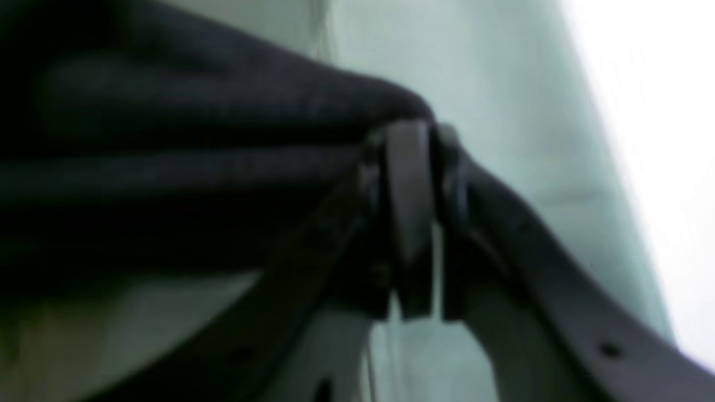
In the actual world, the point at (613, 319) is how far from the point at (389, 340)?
approx. 173 millimetres
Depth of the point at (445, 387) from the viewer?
approx. 221 millimetres
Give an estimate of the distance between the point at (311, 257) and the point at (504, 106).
approx. 218 millimetres
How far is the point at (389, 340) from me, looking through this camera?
approx. 224 millimetres
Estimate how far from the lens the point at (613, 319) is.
approx. 60 millimetres
